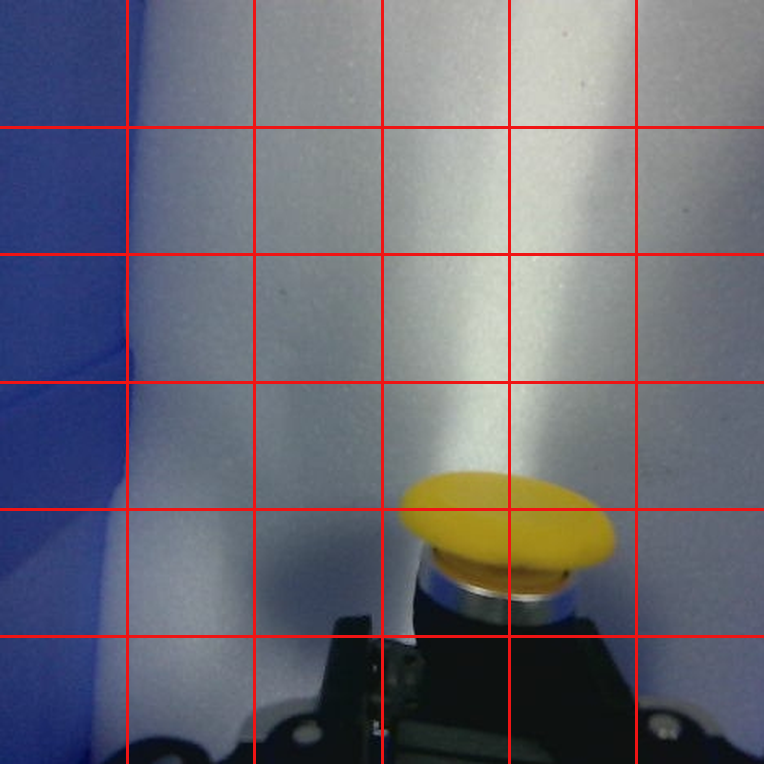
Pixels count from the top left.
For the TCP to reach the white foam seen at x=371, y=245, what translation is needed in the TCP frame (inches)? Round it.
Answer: 1 to the left, 3 up, 1 forward
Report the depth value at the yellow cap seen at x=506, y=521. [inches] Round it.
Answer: 6
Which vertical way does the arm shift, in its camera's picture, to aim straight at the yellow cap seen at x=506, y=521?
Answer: up
